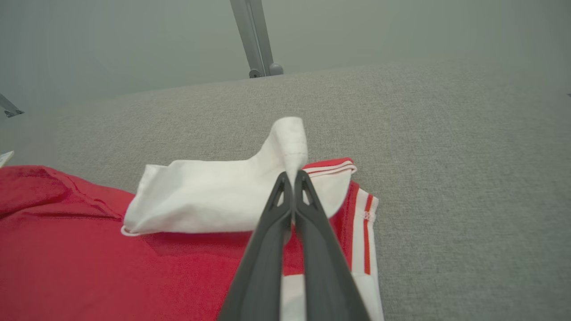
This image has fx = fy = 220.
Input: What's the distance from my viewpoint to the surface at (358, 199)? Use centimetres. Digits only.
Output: 16
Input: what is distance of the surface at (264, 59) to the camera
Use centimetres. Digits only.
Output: 64
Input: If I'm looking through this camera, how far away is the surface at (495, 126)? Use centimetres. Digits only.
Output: 20
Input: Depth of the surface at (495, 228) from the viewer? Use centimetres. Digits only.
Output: 14
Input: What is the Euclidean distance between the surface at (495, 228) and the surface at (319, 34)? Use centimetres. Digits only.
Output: 58
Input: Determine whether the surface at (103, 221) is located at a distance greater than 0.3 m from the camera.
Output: no
